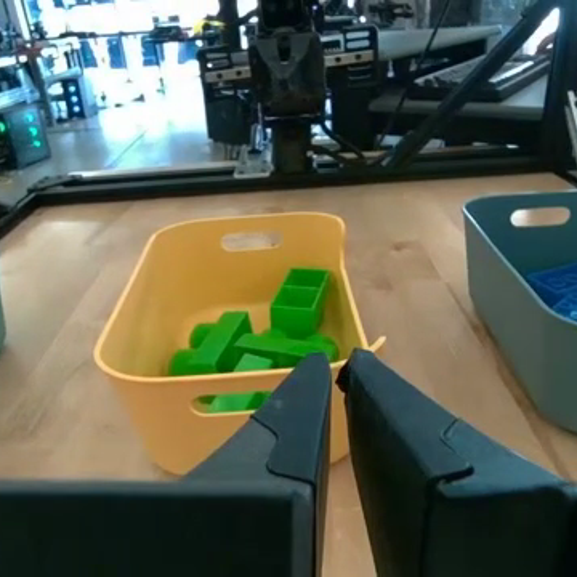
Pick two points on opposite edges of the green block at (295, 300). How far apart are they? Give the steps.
Real size ≈ 3.7 cm
Endpoints: (274, 297), (323, 306)
Size in pixels = √((323 - 274)² + (306 - 297)²) = 50 px
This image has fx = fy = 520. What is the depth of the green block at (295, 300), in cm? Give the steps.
Depth = focal length · real size / size in pixels = 520 · 3.7 / 50 = 38.5 cm
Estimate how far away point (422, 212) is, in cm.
61.0
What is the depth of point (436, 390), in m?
0.333
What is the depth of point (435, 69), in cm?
104.5
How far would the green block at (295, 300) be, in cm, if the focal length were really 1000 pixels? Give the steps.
Depth = focal length · real size / size in pixels = 1000 · 3.7 / 50 = 74.0 cm
